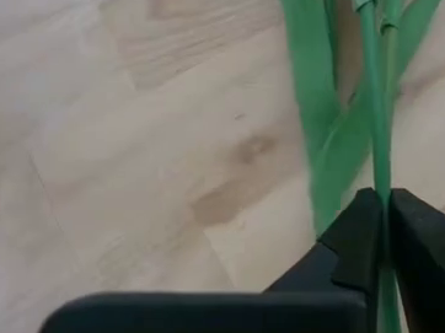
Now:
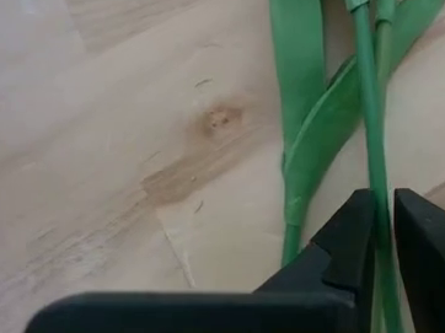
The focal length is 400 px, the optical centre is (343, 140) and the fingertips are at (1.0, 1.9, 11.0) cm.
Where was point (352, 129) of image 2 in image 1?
[366, 153]
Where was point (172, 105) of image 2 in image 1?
[214, 136]
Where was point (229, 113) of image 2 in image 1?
[264, 144]
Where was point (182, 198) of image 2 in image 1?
[227, 219]
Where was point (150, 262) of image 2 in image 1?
[201, 275]
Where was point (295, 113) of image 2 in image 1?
[316, 141]
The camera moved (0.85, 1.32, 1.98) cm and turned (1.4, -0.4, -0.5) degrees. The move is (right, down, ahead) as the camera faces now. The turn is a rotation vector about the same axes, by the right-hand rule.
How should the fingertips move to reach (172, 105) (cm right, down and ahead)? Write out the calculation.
Match in image 1: (214, 136)
Lens distortion: small
With the camera's turn undone = (214, 136) rotated by (-1.4, 0.4, 0.5) degrees = (217, 145)
Disparity in x = 217 - 172 = 45 px
Pixels from centre = 217 - 343 = -126 px
Depth = (focal length · move right - pixels from centre · move ahead) / disparity = (400 · 0.85 - (-126) · 1.98) / 45 = (340 - (-249.48)) / 45 = 589.48 / 45 = 13.1 cm
Right of the camera = (x - centre x) · depth / focal length = (172 - 343) · 13.1 / 400 = -5.6 cm
Down from the camera = (y - centre y) · depth / focal length = (105 - 140) · 13.1 / 400 = -1.1 cm
From the fingertips = (right, down, depth) - fingertips = (-5.6, -1.1, 13.1) - (1.0, 1.9, 11.0) = (-6.6, -3.0, 2.1) cm
Would the fingertips close on that exact spot? no
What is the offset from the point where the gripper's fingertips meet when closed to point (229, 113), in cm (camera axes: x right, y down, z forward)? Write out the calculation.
Match in image 1: (264, 144)
Lens distortion: small
With the camera's turn undone = (264, 144) rotated by (-1.4, 0.4, 0.5) degrees = (267, 153)
Disparity in y = 153 - 113 = 40 px
Pixels from centre = 153 - 140 = 13 px
Depth = (focal length · move down - pixels from centre · move ahead) / disparity = (400 · 1.32 - 13 · 1.98) / 40 = (528 - 25.74) / 40 = 502.26 / 40 = 12.6 cm
Right of the camera = (x - centre x) · depth / focal length = (229 - 343) · 12.6 / 400 = -3.6 cm
Down from the camera = (y - centre y) · depth / focal length = (113 - 140) · 12.6 / 400 = -0.9 cm
From the fingertips = (right, down, depth) - fingertips = (-3.6, -0.9, 12.6) - (1.0, 1.9, 11.0) = (-4.6, -2.8, 1.6) cm
Would the fingertips close on that exact spot? no
